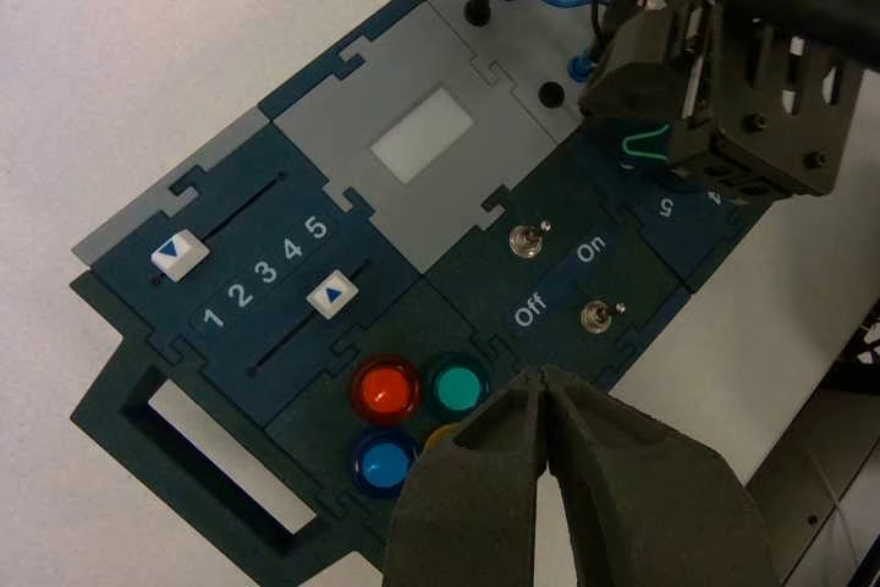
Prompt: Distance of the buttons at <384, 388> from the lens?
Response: 241 mm

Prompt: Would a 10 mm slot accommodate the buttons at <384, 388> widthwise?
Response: no

